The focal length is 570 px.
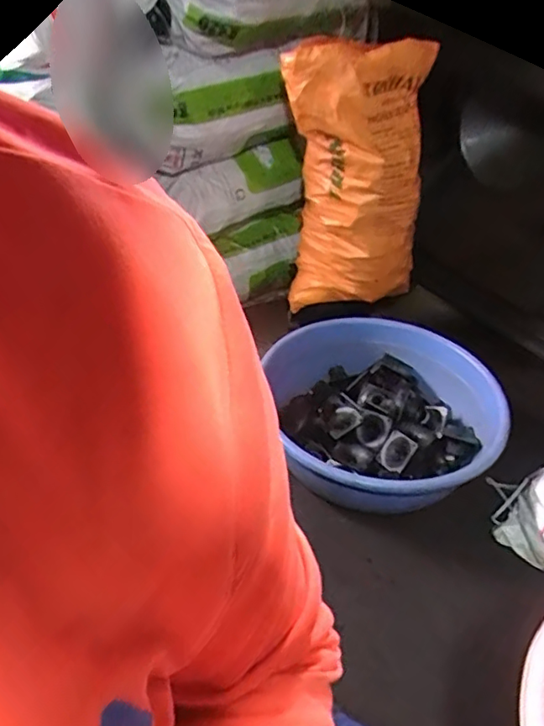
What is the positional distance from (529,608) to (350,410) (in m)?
0.615

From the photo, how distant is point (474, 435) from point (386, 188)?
74.3 centimetres

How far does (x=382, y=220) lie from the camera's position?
166.3cm

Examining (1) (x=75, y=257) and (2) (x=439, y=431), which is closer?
(1) (x=75, y=257)

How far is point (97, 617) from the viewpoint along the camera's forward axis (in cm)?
17.7

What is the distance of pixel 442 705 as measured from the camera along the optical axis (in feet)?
4.125

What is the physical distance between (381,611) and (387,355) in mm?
739

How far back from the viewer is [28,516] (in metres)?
0.159

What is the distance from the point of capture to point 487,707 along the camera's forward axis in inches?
47.73

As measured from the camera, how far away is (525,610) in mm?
1270

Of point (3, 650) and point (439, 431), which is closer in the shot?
point (3, 650)

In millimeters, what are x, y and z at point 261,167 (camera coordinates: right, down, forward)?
(-38, -712, 2094)

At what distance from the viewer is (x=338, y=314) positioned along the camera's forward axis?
182.6cm

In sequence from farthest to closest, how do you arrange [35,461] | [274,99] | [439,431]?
[274,99]
[439,431]
[35,461]

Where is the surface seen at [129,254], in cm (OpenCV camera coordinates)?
(-4.3, -3.3, 17.2)

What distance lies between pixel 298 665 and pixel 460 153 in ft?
9.141

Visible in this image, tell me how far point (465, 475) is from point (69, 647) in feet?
4.200

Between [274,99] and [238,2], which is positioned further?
[274,99]

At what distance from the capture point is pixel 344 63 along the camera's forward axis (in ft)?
5.417

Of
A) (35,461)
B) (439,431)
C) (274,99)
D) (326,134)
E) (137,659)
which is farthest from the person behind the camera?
(274,99)

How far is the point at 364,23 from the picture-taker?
7.350 feet

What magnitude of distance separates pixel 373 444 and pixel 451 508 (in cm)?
26.6

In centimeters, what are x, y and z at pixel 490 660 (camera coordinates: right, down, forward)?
(46.9, 63.8, 122.9)
